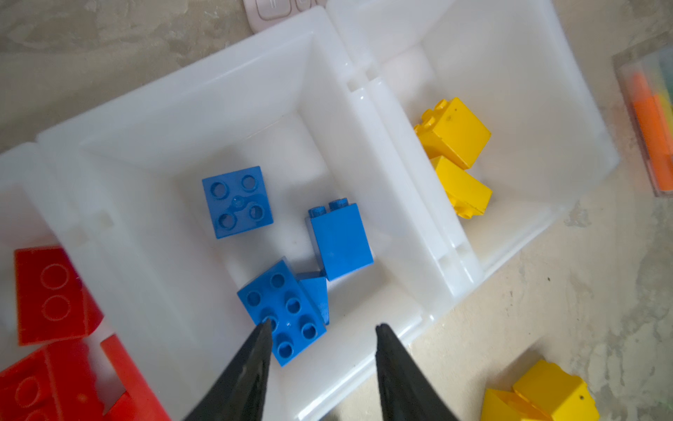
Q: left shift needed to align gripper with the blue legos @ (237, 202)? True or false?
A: true
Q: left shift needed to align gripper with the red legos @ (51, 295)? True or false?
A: true
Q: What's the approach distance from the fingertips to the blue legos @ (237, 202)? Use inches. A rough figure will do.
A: 2 in
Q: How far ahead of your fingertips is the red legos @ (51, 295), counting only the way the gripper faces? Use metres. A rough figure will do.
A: 0.03 m
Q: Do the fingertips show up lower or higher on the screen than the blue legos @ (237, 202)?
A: lower
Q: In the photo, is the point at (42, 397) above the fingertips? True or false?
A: false
